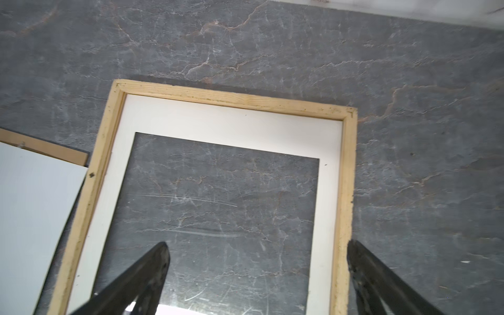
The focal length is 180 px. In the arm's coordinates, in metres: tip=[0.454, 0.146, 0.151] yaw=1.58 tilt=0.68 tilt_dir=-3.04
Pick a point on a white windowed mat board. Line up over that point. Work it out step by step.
White windowed mat board: pixel (308, 137)
Going straight down, the gripper lands at: (264, 216)
Gap right in the image ≈ 0.062 m
Gap up in the image ≈ 0.096 m
Image right, in the arm's axes = (cos(yaw), sin(yaw)) = (cos(1.58), sin(1.58)) = (-0.009, 1.000)
Image up, in the arm's axes = (-sin(yaw), cos(yaw)) = (-1.000, -0.009)
Move = gap right · image right + gap up · image up = 0.062 · (-0.009, 1.000) + 0.096 · (-1.000, -0.009) = (-0.097, 0.061) m
New position = tip + move = (0.454, 0.146) + (-0.097, 0.061) = (0.357, 0.207) m
Distance to move = √((-0.097)² + 0.061²) = 0.115 m
Lined up before moving (within 0.02 m)? 0.115 ≥ 0.02, so no
